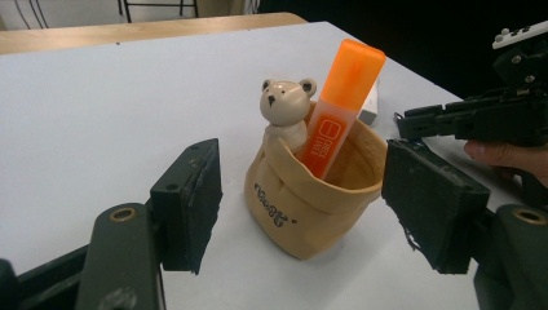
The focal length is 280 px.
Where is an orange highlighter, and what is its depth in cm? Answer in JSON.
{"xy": [358, 62], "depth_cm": 15.2}
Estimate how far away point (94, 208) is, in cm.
18.5
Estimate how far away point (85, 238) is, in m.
0.171
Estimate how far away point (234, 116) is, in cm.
28.7
